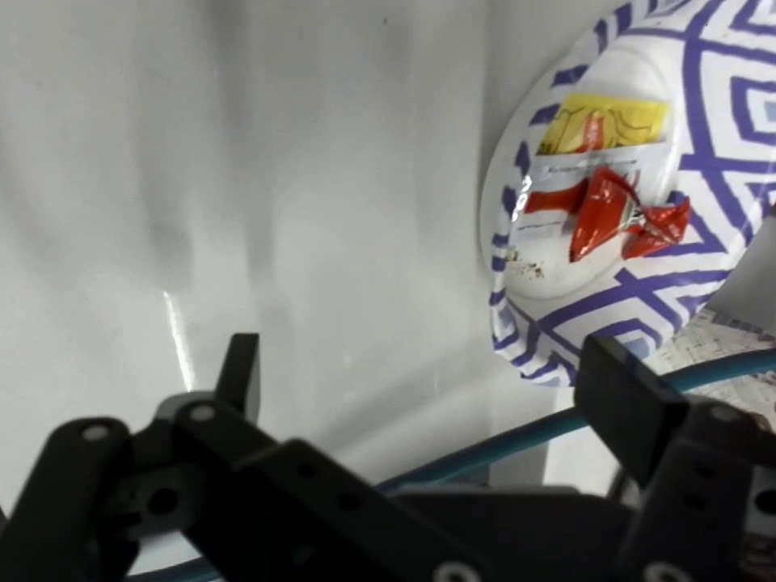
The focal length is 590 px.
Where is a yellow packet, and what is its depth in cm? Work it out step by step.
Location: (600, 122)
Edge pixels: (600, 95), (604, 147)
Size in the image = sqrt((604 - 600)^2 + (147 - 95)^2) = 52 px
Real size: about 1.9 cm
Distance = focal length * real size / size in the image = 590 * 1.9 / 52 = 21.6 cm
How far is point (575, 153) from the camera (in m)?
0.215
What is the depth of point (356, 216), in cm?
19.6
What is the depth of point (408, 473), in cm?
27.3
